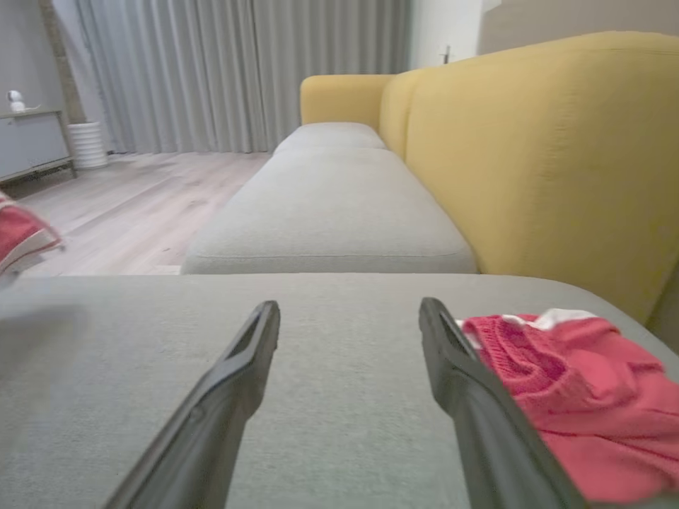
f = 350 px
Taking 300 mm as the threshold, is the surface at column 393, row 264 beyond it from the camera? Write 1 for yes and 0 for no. 1
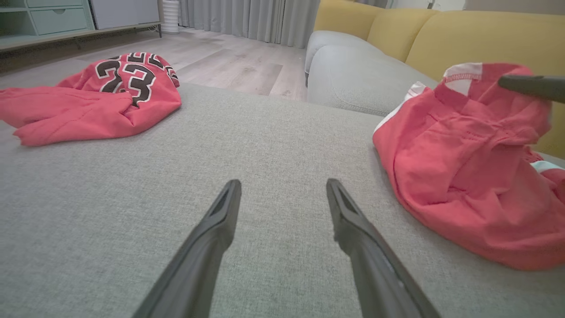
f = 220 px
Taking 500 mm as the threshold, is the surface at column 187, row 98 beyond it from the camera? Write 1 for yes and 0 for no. 0
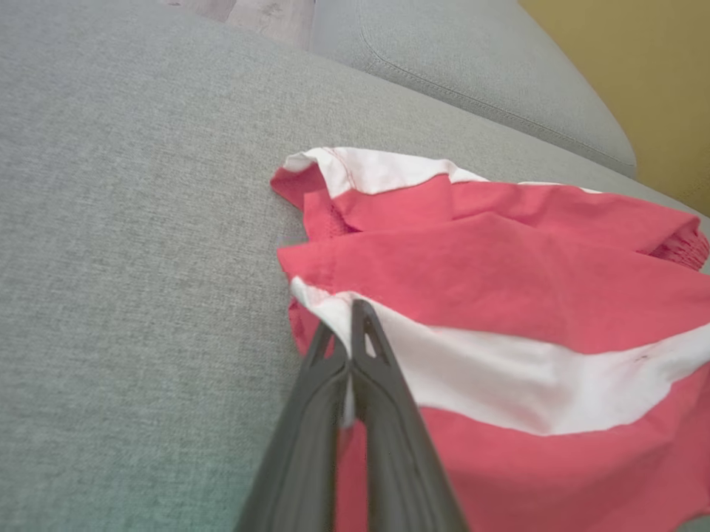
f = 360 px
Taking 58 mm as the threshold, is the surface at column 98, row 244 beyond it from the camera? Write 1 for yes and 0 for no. 1
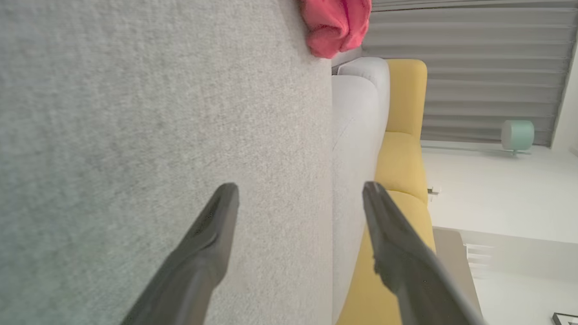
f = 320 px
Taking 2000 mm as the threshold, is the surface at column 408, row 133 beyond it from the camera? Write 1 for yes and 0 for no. 1
